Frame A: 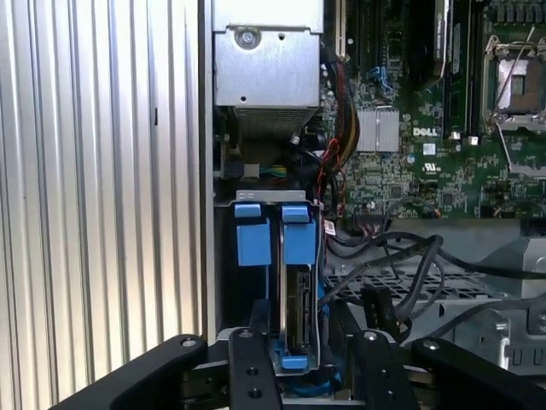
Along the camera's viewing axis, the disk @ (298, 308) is twenty-three centimetres out.
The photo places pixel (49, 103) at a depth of thirty-four centimetres.
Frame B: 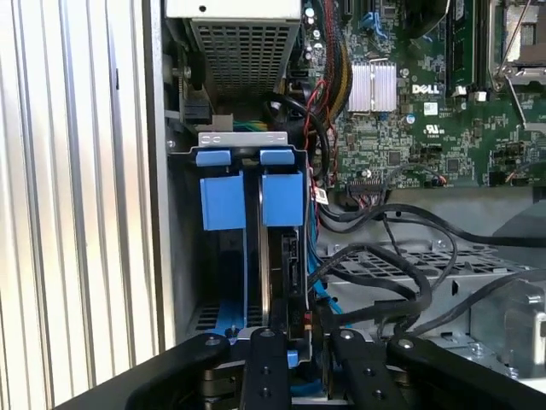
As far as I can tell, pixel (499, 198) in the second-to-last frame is thirty-seven centimetres from the camera.
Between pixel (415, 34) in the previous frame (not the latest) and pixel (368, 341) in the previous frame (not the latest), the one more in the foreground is pixel (368, 341) in the previous frame (not the latest).
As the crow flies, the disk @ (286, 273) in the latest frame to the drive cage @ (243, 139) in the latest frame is seven centimetres.
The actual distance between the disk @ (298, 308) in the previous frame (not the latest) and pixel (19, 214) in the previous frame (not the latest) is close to thirty-one centimetres.
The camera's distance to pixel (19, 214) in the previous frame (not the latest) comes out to thirty-four centimetres.
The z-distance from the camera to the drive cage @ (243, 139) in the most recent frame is seventeen centimetres.
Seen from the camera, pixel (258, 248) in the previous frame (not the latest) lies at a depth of twenty-two centimetres.
